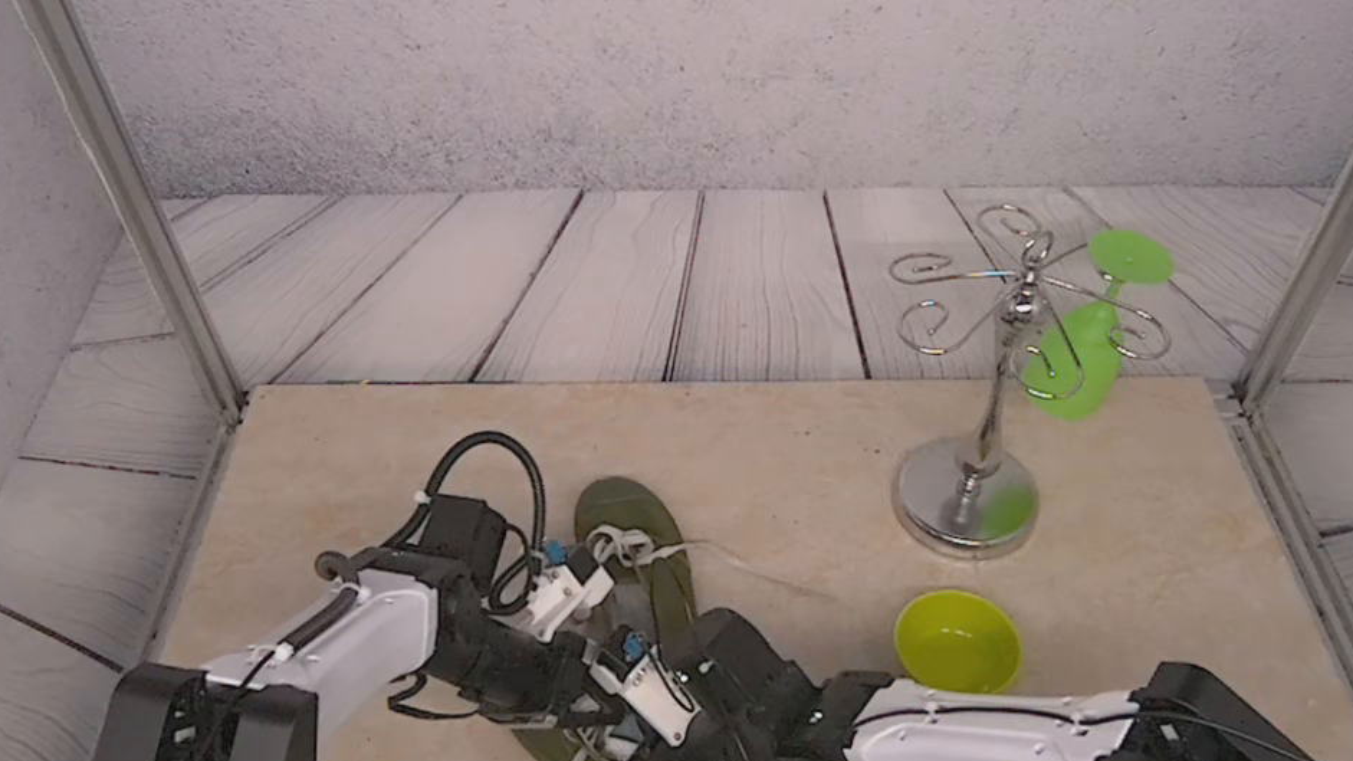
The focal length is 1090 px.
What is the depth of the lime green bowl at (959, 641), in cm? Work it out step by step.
Actual size: about 11.4 cm
Opposite edges: (895, 641), (1023, 641)
Apparent size = 1023 - 895 = 128 px
Depth = focal length * actual size / apparent size = 1090 * 11.4 / 128 = 97.1 cm
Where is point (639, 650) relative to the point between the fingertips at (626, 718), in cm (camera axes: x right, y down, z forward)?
1.4, -6.8, -8.2
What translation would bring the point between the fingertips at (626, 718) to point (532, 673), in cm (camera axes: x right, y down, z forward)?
-6.6, -5.0, -7.3
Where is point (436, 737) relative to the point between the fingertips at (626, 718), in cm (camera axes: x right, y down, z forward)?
-17.3, 3.6, 8.5
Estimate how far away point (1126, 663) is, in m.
1.00
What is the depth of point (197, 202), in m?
1.08
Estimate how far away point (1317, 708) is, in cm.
98.7
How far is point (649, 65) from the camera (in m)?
0.98
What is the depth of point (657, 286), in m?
1.16
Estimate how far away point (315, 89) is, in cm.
99.3
